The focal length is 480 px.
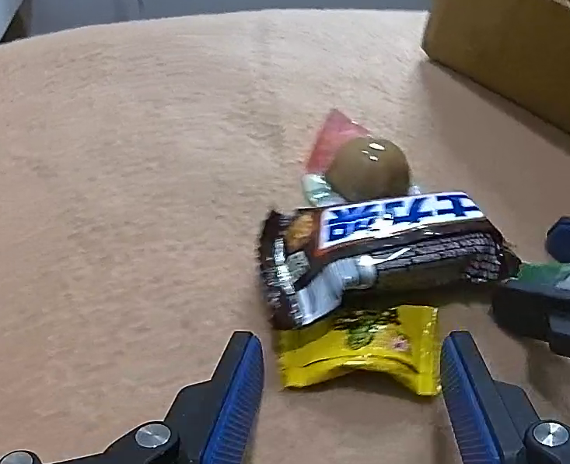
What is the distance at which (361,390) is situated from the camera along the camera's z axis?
124 mm

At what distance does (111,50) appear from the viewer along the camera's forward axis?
0.208 metres

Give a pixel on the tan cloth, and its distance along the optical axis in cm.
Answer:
(11, 209), 15.2 cm

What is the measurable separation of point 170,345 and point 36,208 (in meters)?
0.073

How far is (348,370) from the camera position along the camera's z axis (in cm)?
12.0

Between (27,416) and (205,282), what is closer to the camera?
(27,416)

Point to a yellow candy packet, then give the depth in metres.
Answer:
(361, 349), 0.122 metres

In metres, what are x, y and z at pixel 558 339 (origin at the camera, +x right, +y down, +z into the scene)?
(0.073, 0.030, 0.112)

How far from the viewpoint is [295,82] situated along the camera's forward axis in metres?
0.199

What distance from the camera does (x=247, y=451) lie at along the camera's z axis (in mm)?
113

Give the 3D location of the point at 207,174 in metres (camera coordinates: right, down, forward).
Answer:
(-0.028, -0.020, 0.167)

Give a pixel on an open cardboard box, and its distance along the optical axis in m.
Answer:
(556, 45), 0.166 m

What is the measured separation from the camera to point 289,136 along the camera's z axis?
0.590 ft

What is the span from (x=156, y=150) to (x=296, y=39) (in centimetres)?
9.5

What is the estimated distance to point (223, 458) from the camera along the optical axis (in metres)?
0.081

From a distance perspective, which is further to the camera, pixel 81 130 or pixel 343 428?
pixel 81 130

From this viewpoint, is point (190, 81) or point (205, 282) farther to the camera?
point (190, 81)

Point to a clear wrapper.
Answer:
(367,169)

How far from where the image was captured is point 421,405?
0.122 meters

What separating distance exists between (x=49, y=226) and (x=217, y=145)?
0.068 metres
